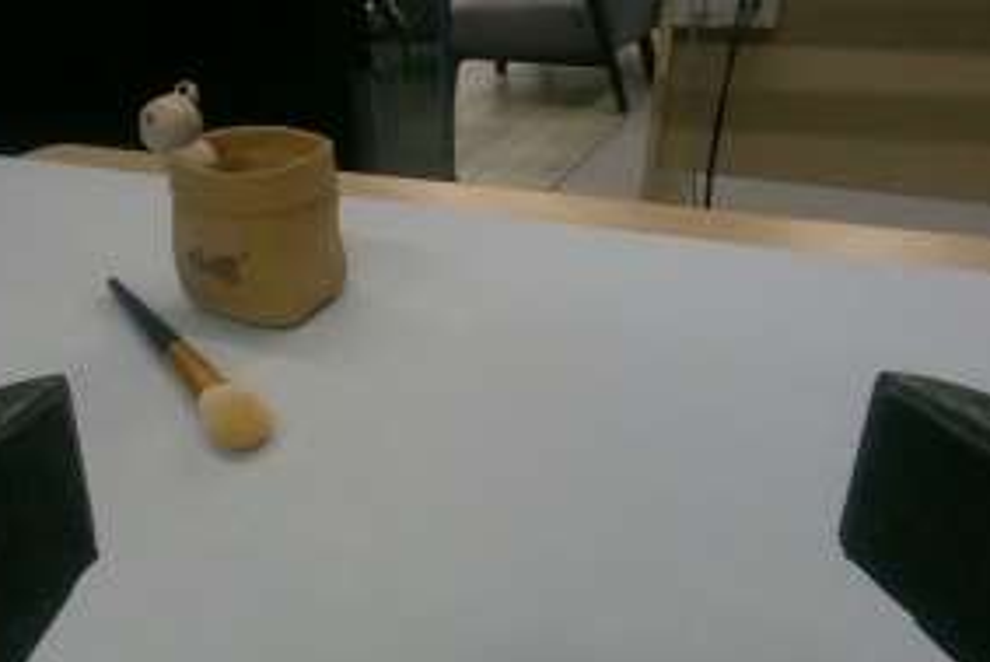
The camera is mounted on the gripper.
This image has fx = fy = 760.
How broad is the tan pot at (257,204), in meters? 0.078 meters
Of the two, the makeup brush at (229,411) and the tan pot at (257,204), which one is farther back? the tan pot
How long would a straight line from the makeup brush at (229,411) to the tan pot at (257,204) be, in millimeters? 100 millimeters
